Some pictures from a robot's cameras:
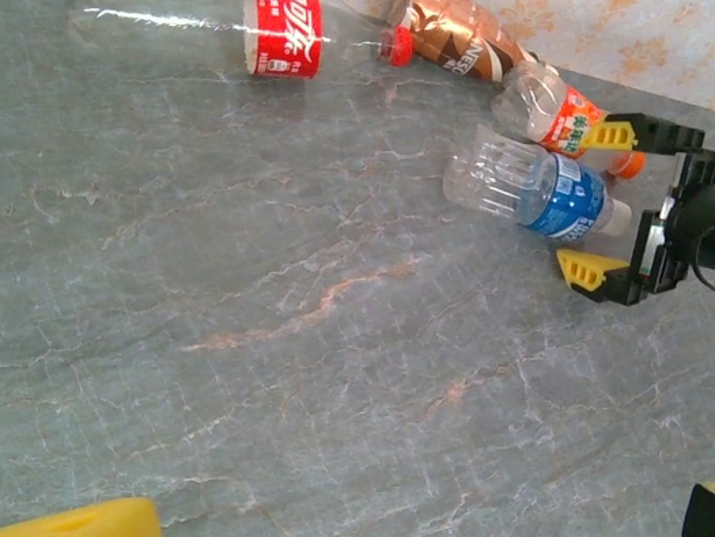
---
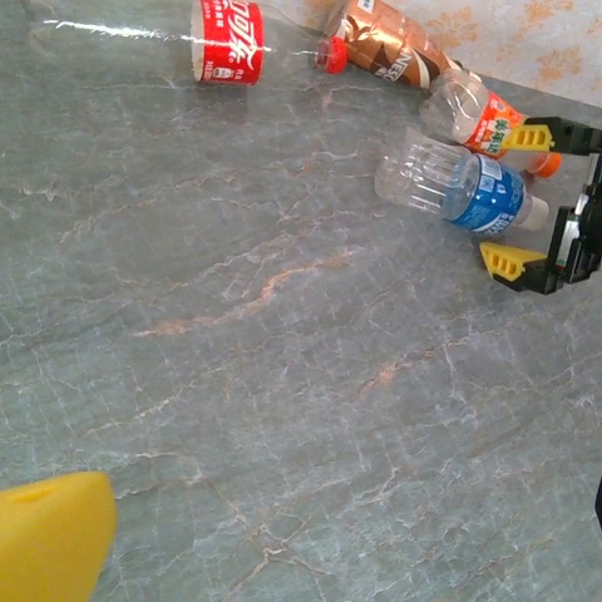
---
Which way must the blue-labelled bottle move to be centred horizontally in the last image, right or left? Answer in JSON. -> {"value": "left"}
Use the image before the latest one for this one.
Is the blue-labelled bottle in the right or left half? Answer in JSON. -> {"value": "right"}
